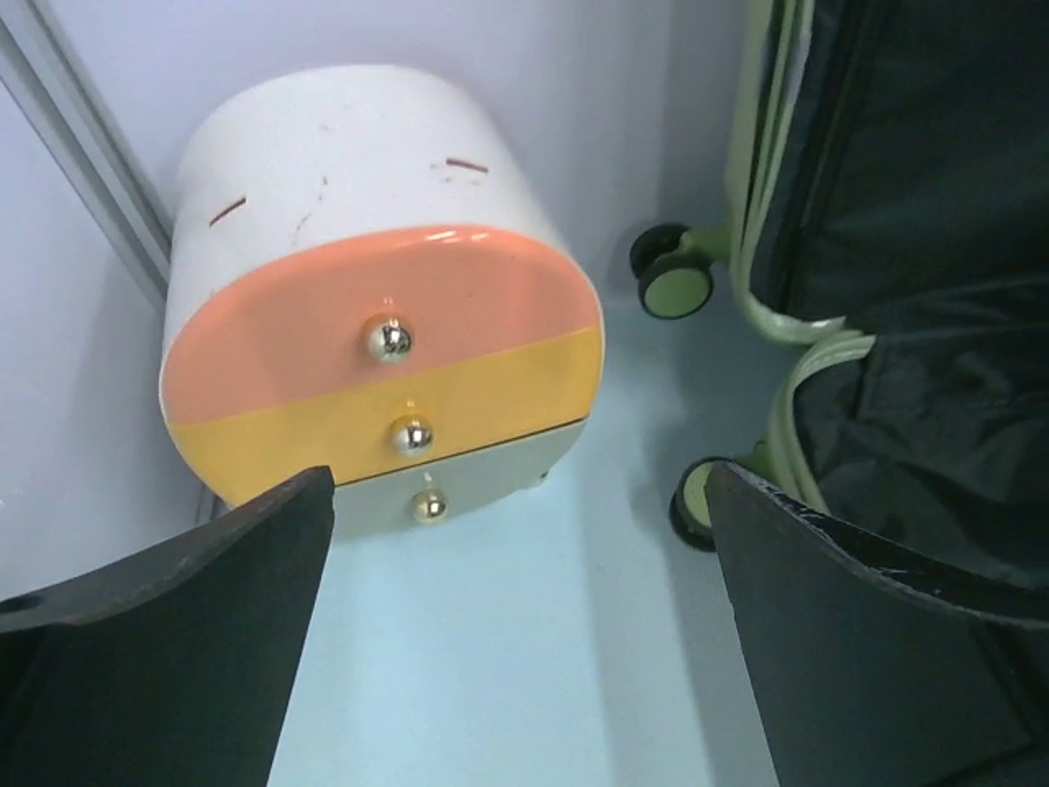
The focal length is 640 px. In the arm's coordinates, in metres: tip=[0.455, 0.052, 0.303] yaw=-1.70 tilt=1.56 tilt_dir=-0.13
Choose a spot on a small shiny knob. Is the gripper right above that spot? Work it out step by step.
Small shiny knob: at (390, 341)
Going straight down, the gripper lands at: (540, 735)
Offset right in the image ~ -0.060 m
Offset up in the image ~ 0.114 m
Image right, in the arm's axes = (cos(yaw), sin(yaw)) = (cos(-1.70), sin(-1.70)) = (-0.129, -0.992)
Image up, in the arm's axes = (-sin(yaw), cos(yaw)) = (0.992, -0.129)
Move = offset right * image right + offset up * image up = -0.060 * (-0.129, -0.992) + 0.114 * (0.992, -0.129) = (0.121, 0.045) m
New position = tip + move = (0.455, 0.052) + (0.121, 0.045) = (0.576, 0.097) m
Length of the move = sqrt(0.121**2 + 0.045**2) = 0.129 m
Lined up (within 0.02 m)? 0.129 >= 0.02, so no
